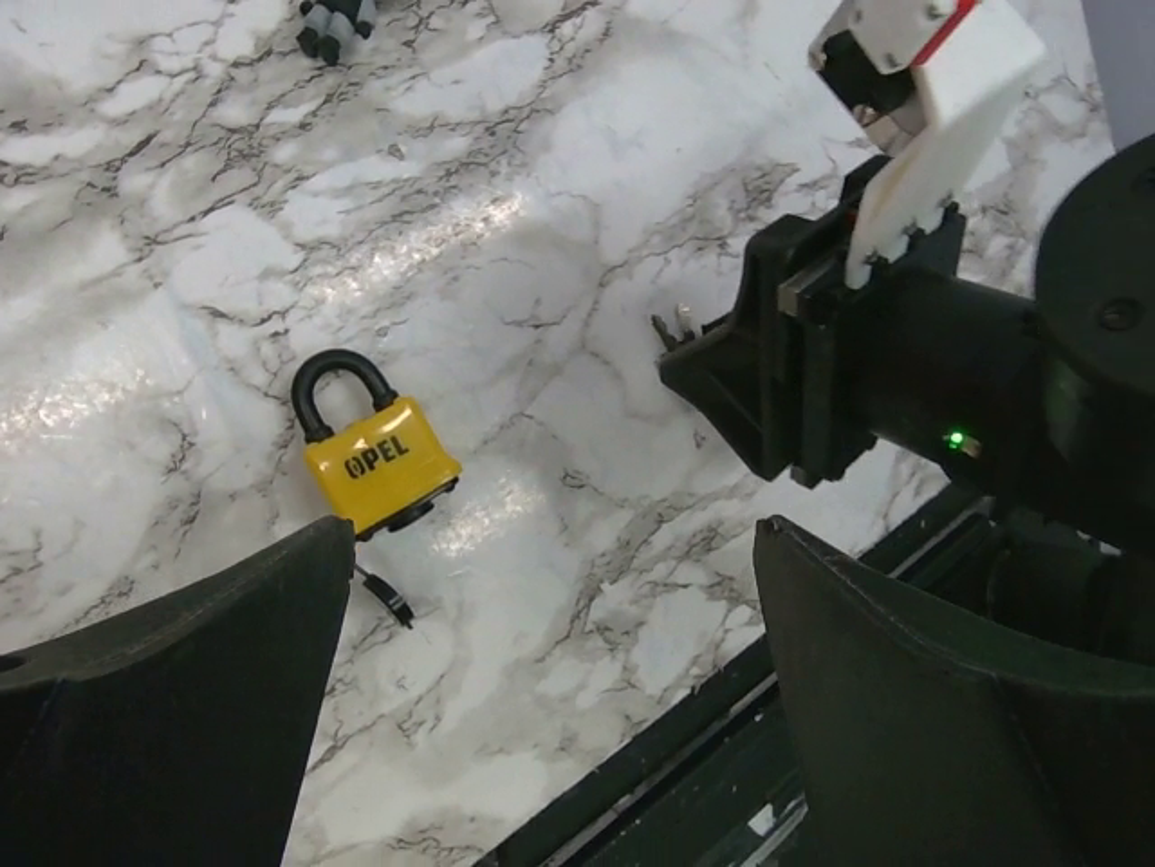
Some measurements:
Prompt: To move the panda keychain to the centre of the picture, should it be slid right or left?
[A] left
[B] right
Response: [B] right

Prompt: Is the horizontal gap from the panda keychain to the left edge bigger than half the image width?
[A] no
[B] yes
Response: [A] no

